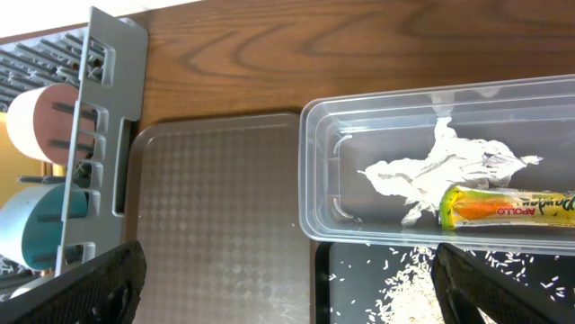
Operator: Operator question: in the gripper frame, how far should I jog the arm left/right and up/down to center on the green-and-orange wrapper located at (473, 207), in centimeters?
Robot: It's 18.6 centimeters to the right and 9.0 centimeters down in the gripper's frame.
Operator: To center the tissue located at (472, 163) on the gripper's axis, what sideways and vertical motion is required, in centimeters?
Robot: The in-plane displacement from the gripper axis to the tissue located at (472, 163) amounts to 19.0 centimeters to the right and 5.4 centimeters down.
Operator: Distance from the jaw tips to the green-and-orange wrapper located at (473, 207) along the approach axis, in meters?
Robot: Roughly 0.171 meters ahead of the tips.
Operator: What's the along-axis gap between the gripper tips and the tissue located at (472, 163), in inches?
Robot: Something like 7.8 inches.
